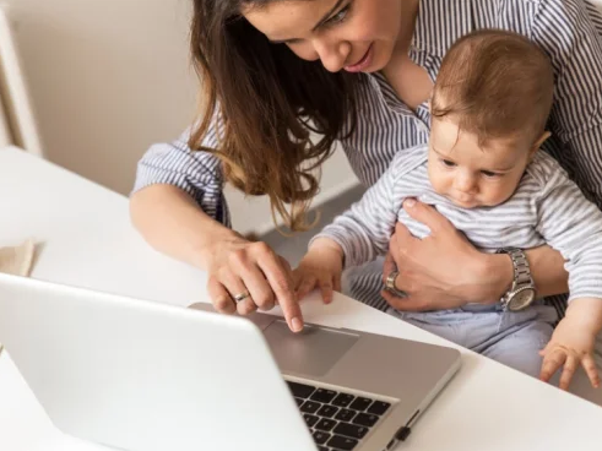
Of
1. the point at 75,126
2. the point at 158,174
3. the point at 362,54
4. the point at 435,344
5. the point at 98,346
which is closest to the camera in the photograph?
the point at 98,346

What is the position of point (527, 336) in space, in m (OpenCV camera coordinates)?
(0.29, 0.14, 1.20)

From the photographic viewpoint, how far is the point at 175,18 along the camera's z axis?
2324mm

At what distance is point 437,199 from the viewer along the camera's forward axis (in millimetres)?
1235

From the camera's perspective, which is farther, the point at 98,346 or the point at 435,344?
the point at 435,344

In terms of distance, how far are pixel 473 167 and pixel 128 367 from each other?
0.51m

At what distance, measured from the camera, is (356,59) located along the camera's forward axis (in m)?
1.18

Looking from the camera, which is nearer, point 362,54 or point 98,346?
point 98,346

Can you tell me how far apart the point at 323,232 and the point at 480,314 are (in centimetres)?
24

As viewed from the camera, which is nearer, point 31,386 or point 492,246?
point 31,386

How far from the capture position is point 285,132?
4.48 ft

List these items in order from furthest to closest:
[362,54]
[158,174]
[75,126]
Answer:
[75,126] > [158,174] > [362,54]

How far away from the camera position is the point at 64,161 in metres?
2.32

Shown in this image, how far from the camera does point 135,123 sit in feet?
7.89

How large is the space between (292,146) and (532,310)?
413mm

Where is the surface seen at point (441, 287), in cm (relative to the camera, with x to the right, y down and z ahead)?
(18, 8, 123)

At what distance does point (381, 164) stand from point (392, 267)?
0.64 feet

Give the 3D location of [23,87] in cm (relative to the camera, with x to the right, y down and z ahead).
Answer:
(-60, -30, 204)

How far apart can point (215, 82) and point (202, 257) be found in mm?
258

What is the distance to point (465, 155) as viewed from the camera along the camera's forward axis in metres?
1.13

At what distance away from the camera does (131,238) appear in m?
1.29

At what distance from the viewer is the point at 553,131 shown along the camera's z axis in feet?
4.07

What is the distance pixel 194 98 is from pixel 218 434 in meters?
1.77
